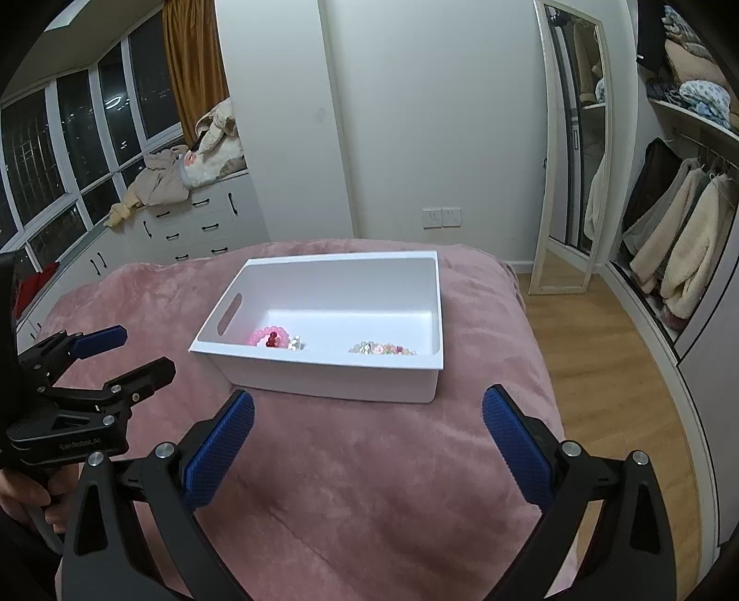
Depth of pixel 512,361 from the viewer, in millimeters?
Roughly 317 millimeters from the viewpoint.
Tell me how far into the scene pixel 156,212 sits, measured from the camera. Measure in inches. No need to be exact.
Looks like 56 inches.
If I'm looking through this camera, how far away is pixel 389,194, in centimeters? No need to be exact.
Around 115 centimeters.
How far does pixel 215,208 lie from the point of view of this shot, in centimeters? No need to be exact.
Estimated at 141 centimeters.
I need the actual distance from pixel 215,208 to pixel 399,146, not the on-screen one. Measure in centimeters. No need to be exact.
Around 110 centimeters, point to point.
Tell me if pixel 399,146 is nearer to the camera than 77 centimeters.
No
